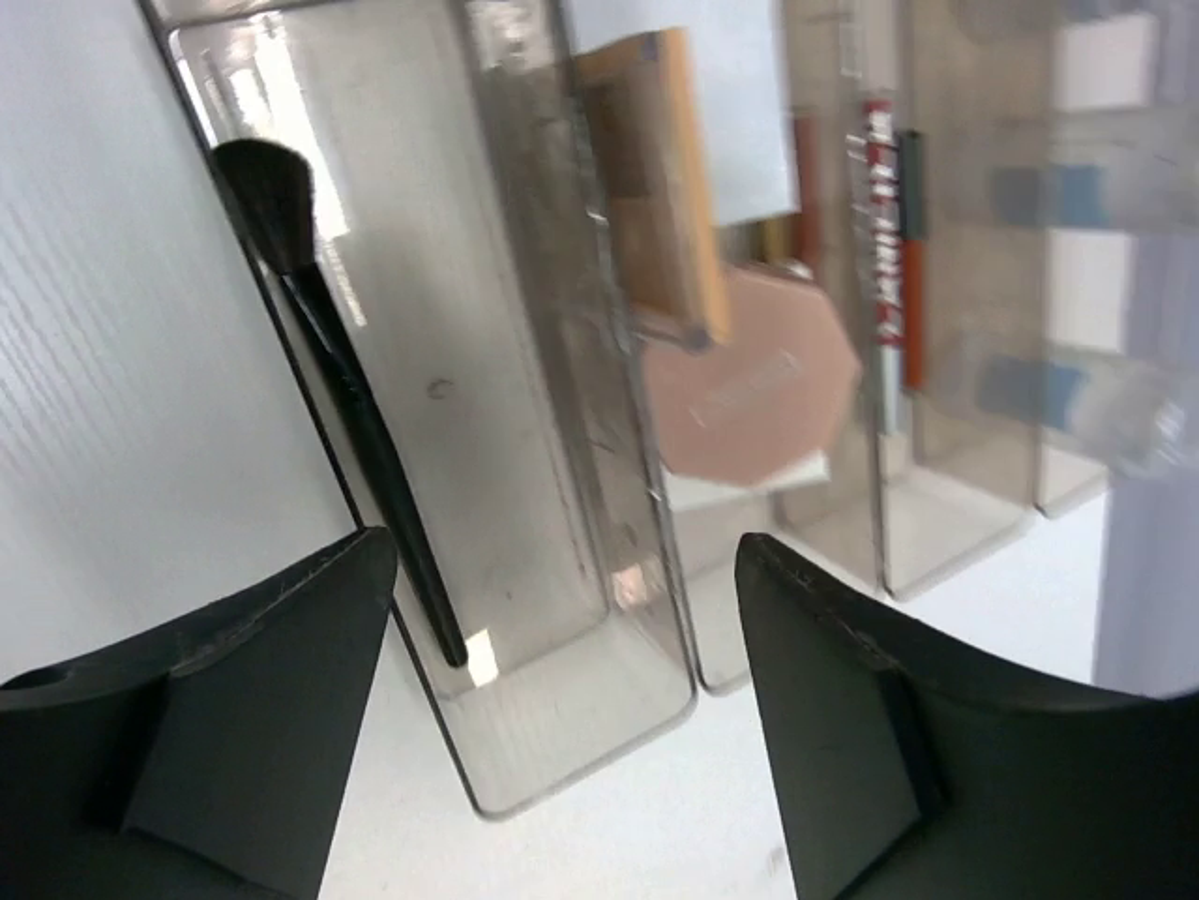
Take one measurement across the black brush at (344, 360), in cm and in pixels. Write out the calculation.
Actual span ≈ 17.3 cm
Opposite edges: (252, 140), (468, 657)
Span in pixels = √((468 − 252)² + (657 − 140)²) = 560 px
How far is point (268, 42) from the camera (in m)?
0.183
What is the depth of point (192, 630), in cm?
9.1
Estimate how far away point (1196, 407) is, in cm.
23.7
